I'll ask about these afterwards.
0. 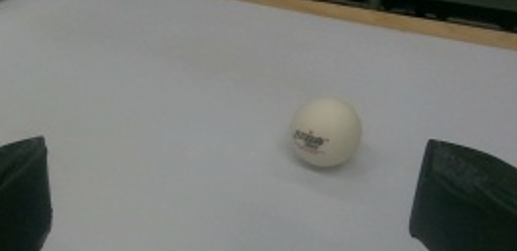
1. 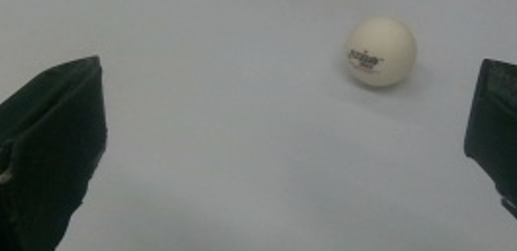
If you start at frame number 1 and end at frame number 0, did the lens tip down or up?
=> Up.
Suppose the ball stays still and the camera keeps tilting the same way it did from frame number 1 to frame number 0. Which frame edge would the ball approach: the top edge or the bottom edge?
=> The bottom edge.
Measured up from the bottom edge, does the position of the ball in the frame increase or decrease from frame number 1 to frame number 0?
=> Decrease.
